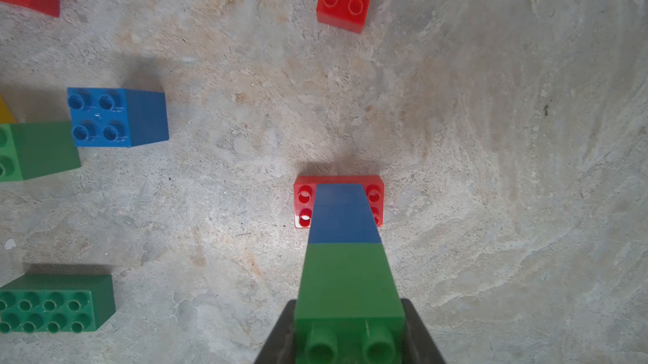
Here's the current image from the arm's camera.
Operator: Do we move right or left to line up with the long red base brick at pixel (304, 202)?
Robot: Left
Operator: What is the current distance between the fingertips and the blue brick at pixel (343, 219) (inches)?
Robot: 1.6 inches
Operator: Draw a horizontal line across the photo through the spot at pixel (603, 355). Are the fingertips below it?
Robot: No
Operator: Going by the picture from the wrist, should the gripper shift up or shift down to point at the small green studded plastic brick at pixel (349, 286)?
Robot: Up
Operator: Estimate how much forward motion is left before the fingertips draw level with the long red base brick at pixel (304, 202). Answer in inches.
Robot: 3.6 inches
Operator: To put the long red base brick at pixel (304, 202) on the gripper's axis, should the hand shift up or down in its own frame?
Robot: Down
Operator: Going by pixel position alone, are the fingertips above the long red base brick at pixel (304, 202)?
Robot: No
